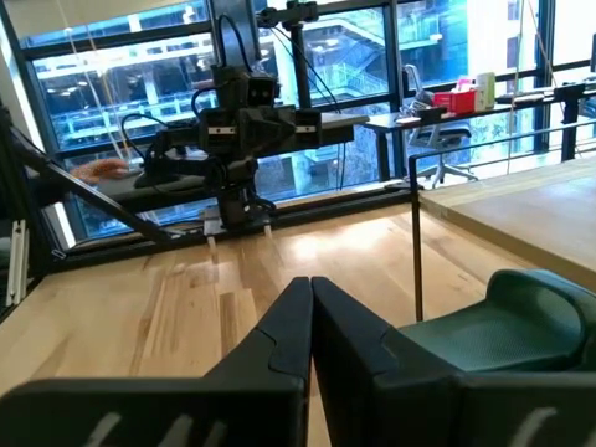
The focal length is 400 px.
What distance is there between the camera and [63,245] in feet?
2.464

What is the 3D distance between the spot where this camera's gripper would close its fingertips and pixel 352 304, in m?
0.024

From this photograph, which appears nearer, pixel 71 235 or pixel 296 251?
pixel 296 251

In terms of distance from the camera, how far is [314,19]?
1.361m

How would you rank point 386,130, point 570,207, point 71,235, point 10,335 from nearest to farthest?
point 570,207 < point 10,335 < point 71,235 < point 386,130

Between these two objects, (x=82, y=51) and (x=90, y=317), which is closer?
(x=90, y=317)

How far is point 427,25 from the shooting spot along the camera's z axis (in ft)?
11.720

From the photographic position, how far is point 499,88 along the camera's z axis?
3.086 m

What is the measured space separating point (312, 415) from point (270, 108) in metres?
0.446

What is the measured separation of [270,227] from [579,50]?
4255mm

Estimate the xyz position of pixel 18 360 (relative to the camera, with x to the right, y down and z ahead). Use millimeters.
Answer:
(-329, 161, 453)

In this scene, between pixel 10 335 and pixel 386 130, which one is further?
pixel 386 130

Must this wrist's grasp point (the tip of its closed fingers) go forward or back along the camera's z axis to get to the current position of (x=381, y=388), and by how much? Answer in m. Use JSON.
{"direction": "back", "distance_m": 0.053}

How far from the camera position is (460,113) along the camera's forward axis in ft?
8.370

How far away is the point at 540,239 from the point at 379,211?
0.551 metres

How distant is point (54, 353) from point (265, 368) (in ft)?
1.658

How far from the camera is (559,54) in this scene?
3.750 m

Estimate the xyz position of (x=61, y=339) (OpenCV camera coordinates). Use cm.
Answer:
(-29.6, 14.5, 48.7)

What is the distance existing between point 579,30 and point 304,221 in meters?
4.204

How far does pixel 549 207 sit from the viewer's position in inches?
11.07

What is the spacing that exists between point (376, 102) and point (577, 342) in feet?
11.684

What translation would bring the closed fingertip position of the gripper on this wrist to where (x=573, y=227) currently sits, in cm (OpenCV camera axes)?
(15.8, -1.6, 13.7)

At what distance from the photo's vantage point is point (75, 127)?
125.25 inches

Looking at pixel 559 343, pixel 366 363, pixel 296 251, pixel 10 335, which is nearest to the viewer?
pixel 366 363

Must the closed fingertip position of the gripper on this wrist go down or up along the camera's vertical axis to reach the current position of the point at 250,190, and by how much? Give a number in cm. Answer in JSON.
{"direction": "up", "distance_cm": 8.2}

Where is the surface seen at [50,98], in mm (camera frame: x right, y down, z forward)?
(-1970, -992, 3096)

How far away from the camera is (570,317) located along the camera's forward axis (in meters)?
0.339
